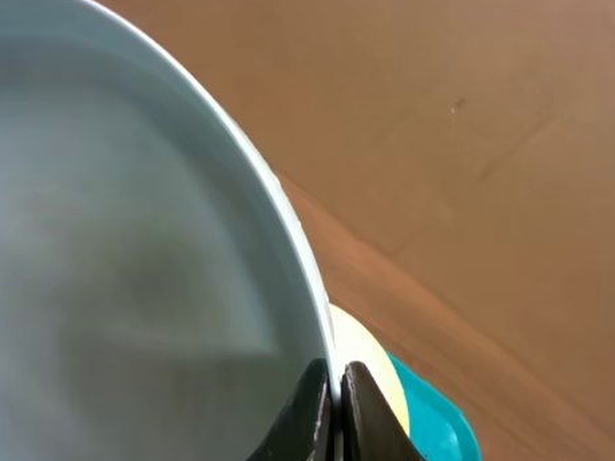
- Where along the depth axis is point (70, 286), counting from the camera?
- 12.8 centimetres
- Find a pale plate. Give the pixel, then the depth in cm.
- (87, 254), 12.5 centimetres
